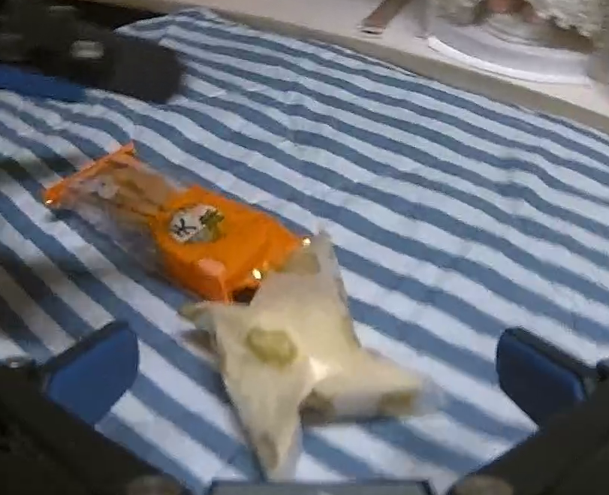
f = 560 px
Input: Measure how far the orange snack packet near (178,229) and the blue-and-white striped bedspread near (471,180) are from each other. Measure in m.
Output: 0.163 m
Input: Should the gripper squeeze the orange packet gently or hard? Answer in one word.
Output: Gently
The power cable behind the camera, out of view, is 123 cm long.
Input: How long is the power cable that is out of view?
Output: The power cable is 123 cm long.
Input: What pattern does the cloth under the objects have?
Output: Blue and white stripes
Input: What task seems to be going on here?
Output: A gripper seems to be reaching to pick up the items lying on the striped cloth.
